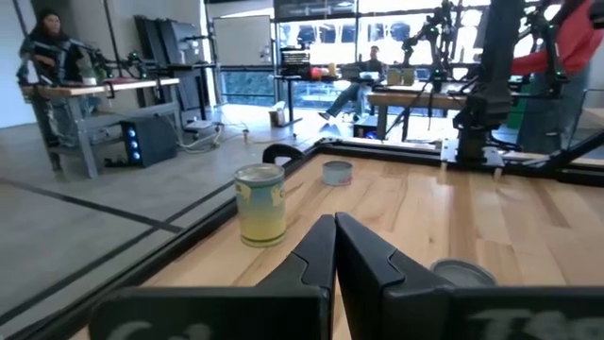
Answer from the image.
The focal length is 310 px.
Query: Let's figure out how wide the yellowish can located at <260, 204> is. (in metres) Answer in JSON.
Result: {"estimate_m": 0.065}
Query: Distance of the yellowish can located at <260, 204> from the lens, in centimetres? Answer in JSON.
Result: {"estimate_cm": 40.0}
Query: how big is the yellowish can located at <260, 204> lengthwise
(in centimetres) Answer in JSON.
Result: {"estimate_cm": 11.4}
